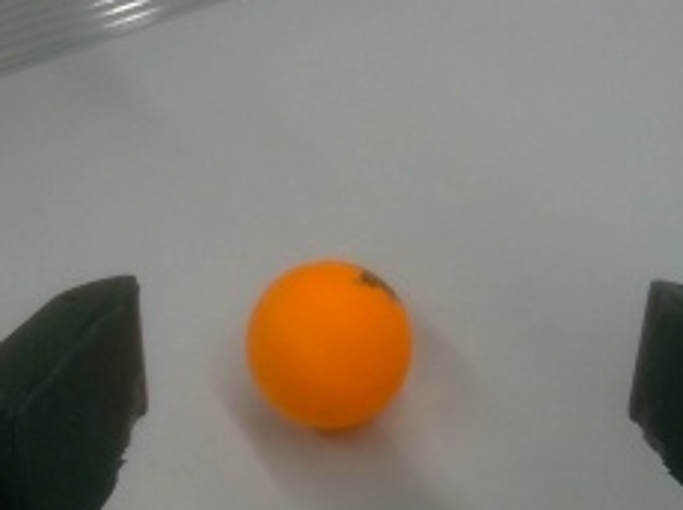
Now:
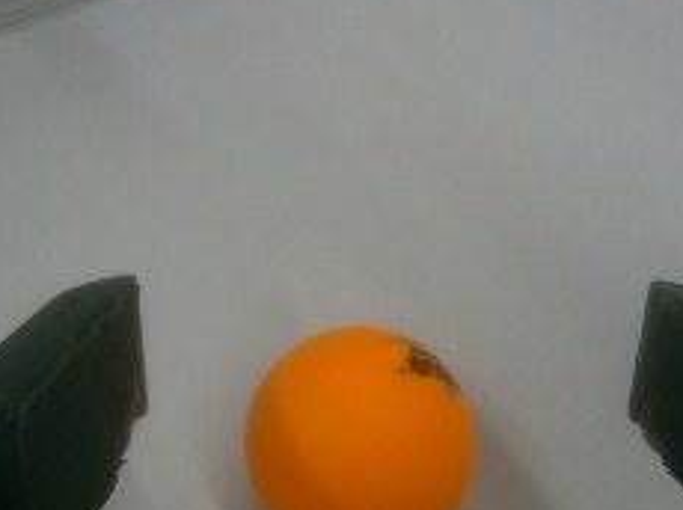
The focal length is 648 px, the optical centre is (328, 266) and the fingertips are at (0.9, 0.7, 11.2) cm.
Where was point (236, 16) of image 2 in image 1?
[232, 46]
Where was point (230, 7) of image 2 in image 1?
[227, 39]
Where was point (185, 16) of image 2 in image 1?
[190, 47]
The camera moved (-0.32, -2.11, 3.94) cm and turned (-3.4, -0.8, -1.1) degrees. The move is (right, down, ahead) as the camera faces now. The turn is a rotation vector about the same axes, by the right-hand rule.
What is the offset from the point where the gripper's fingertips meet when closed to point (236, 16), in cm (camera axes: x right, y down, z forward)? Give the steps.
In image 1: (232, 46)
Lens distortion: small
Without the rotation = (232, 46) rotated by (3.4, 0.8, 1.1) degrees = (244, 1)
Parallax in y = 1 - 16 = -15 px
Pixels from centre = 1 - 266 = -265 px
Depth = (focal length × move down - pixels from centre × move ahead) / parallax = (648 × (-2.11) - (-265) × 3.94) / (-15) = (-1367.28 - (-1044.1)) / (-15) = -323.18 / (-15) = 21.5 cm
Right of the camera = (x - centre x) × depth / focal length = (236 - 328) × 21.5 / 648 = -3.1 cm
Down from the camera = (y - centre y) × depth / focal length = (16 - 266) × 21.5 / 648 = -8.3 cm
Offset = (right, down, depth) - fingertips = (-3.1, -8.3, 21.5) - (0.9, 0.7, 11.2) = (-4.0, -9.0, 10.3) cm
Between the fingers? no
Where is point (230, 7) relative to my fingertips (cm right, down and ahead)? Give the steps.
In image 1: (227, 39)
Lens distortion: small, but the point shifts too little to triangulate reliably
Depth ≈ 23.1 cm
Right of the camera = (x - centre x) × depth / focal length = (230 - 328) × 23.1 / 648 = -3.5 cm
Down from the camera = (y - centre y) × depth / focal length = (7 - 266) × 23.1 / 648 = -9.2 cm
Offset = (right, down, depth) - fingertips = (-3.5, -9.2, 23.1) - (0.9, 0.7, 11.2) = (-4.4, -9.9, 11.9) cm
Between the fingers? no
